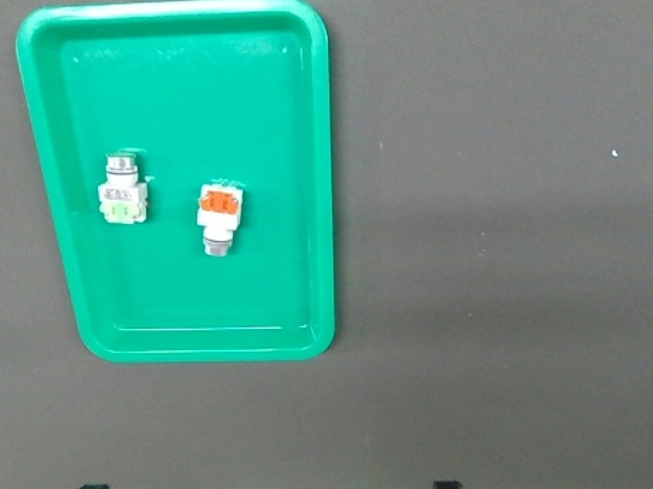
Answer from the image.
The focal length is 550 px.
the green tray physical width ... 10.6in
camera depth of the green tray ... 19.6in
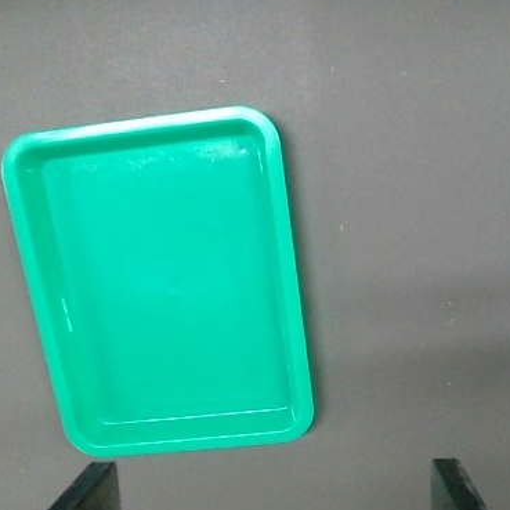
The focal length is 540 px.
camera depth of the green tray ... 21.1in
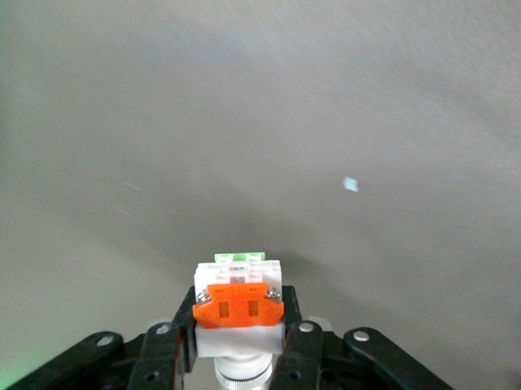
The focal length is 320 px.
camera depth of the orange block ... 5.0in
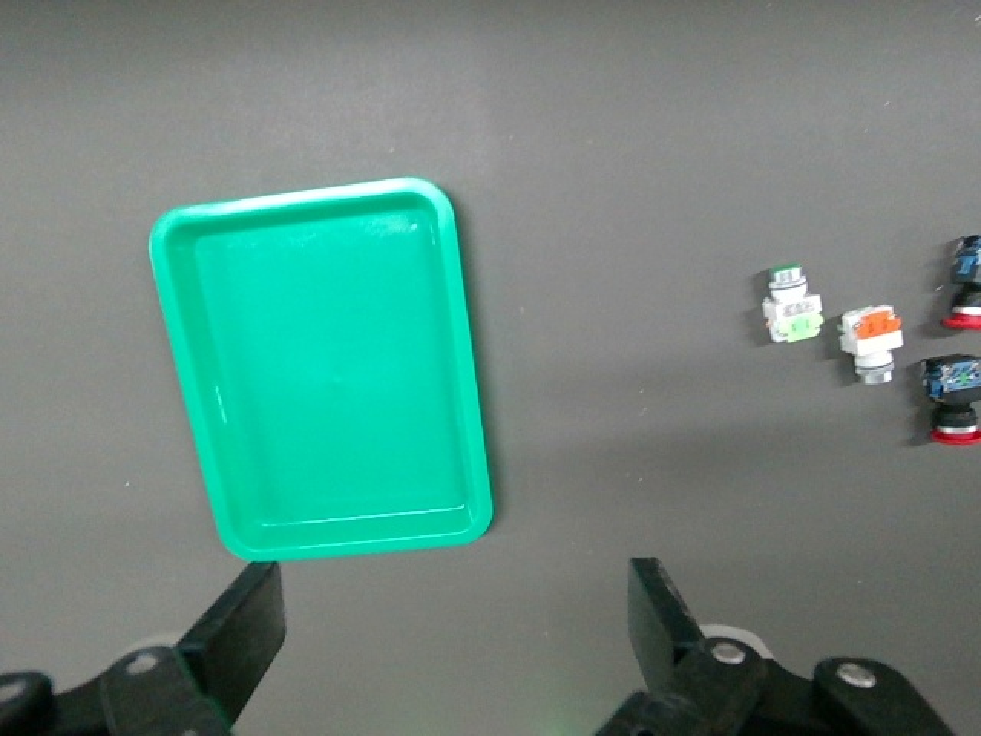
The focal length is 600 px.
camera depth of the green tray ... 21.3in
